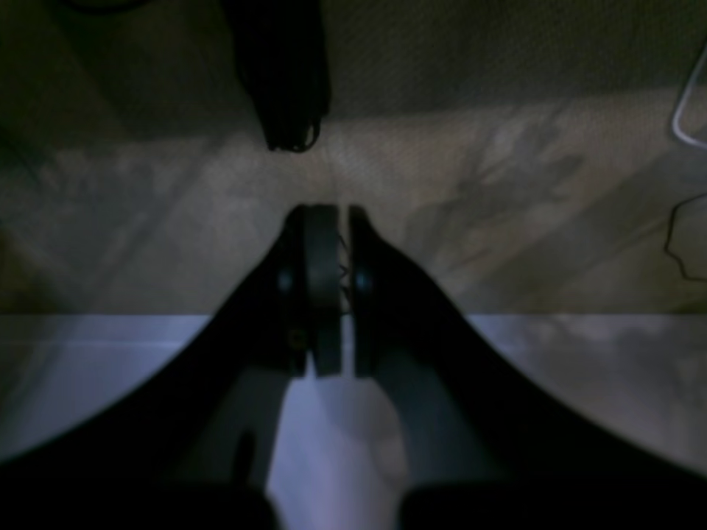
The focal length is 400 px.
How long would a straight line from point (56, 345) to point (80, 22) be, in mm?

853 millimeters

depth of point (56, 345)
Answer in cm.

101.4 centimeters

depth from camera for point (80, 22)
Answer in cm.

48.3 centimeters

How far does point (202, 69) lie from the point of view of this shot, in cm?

52.5 centimeters

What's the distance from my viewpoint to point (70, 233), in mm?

782 millimeters

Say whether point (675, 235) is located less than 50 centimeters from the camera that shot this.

no

